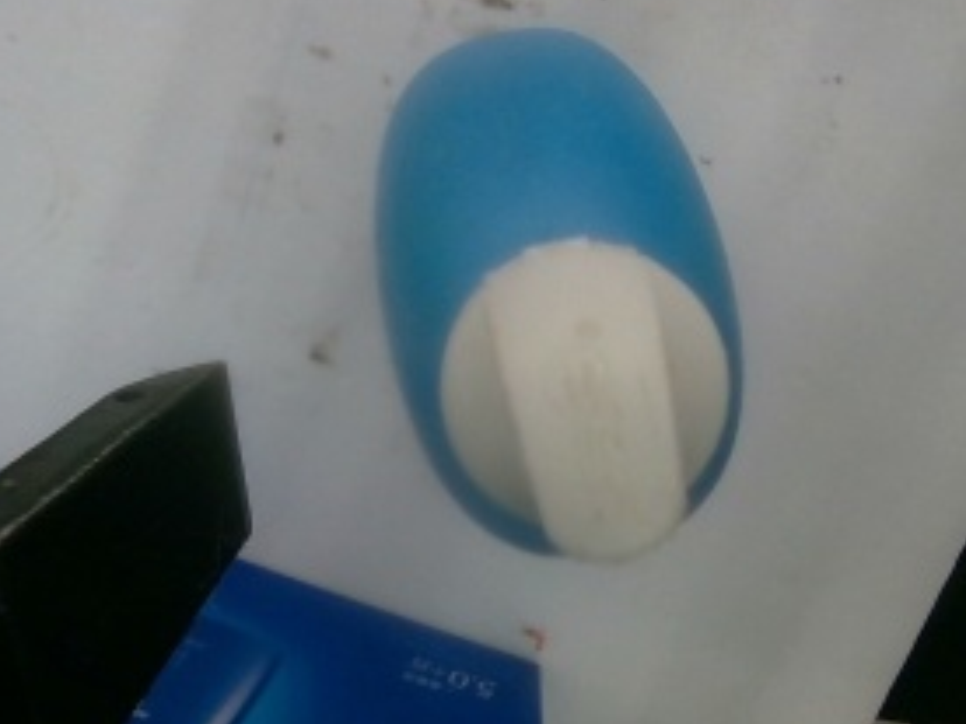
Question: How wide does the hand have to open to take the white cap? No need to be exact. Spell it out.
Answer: thirty-one millimetres

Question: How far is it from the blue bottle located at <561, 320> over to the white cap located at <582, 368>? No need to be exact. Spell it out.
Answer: six millimetres

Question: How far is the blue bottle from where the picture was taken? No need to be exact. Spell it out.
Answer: seventy-nine millimetres

